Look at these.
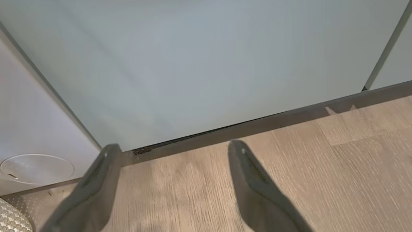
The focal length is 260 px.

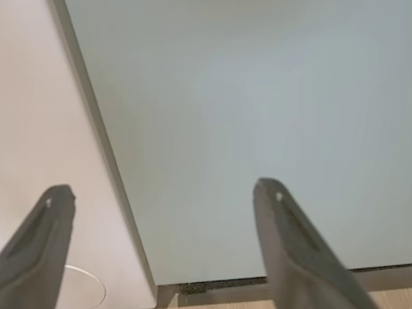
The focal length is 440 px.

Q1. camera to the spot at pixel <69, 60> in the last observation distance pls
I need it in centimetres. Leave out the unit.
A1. 34.1

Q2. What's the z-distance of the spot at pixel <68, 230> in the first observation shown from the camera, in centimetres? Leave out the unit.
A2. 6.4

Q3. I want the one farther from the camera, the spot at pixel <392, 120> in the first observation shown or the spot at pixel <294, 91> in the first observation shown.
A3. spot at pixel <392, 120> in the first observation shown

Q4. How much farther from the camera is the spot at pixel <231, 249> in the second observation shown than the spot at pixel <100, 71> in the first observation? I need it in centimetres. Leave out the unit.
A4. 23.4

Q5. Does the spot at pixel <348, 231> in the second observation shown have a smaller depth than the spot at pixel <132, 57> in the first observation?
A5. No

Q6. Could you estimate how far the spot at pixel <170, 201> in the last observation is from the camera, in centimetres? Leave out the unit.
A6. 44.8

